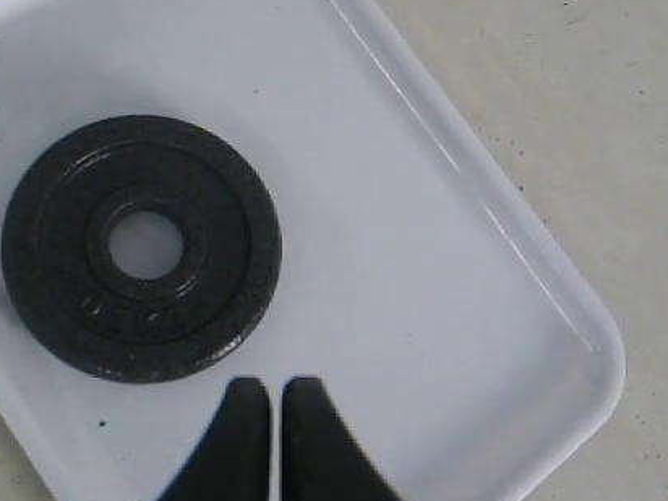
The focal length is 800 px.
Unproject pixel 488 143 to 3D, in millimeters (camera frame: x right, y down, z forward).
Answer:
(63, -44, 330)

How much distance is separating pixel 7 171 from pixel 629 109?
10.13 inches

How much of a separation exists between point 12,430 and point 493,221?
7.46 inches

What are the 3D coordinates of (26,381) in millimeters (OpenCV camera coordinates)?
(-99, 42, 254)

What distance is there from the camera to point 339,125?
12.25 inches

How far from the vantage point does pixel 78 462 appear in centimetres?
25.3

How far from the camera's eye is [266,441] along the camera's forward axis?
9.6 centimetres

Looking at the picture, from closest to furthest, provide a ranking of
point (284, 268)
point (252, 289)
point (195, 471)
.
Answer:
point (195, 471)
point (252, 289)
point (284, 268)

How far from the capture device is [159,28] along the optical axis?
0.987 feet

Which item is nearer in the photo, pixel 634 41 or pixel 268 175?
pixel 268 175

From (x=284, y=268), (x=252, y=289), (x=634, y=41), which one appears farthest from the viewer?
(x=634, y=41)

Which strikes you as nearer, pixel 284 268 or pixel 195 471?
pixel 195 471

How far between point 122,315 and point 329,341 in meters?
0.075

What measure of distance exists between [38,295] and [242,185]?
0.077 metres

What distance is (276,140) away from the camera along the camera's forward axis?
302mm

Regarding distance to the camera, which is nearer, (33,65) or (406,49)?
(33,65)

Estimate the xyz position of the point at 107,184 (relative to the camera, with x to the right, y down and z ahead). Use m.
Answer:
(-0.077, -0.022, 0.266)

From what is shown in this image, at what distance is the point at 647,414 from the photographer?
31.7cm

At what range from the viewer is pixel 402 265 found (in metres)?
0.303

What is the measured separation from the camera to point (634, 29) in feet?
1.207

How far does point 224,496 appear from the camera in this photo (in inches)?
3.27

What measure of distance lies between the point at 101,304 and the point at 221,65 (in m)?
0.106

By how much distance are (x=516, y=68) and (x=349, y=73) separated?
0.076 meters
